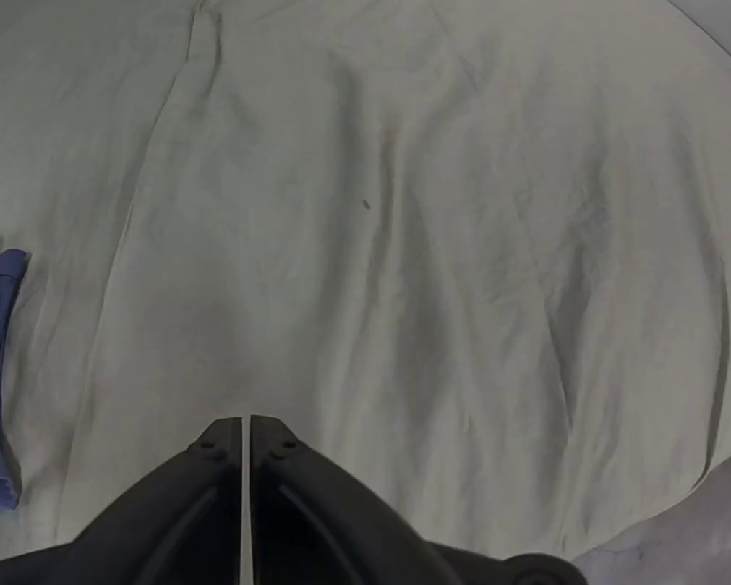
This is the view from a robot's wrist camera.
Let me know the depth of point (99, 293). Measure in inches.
It's about 7.2 in away.
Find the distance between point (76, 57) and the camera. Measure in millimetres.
295 mm from the camera.
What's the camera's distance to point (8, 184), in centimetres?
That's 22.0 cm.
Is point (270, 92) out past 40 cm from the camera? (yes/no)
No
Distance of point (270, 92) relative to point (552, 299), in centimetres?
It comes to 21.1 cm.
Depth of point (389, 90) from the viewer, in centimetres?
24.7 cm or so.
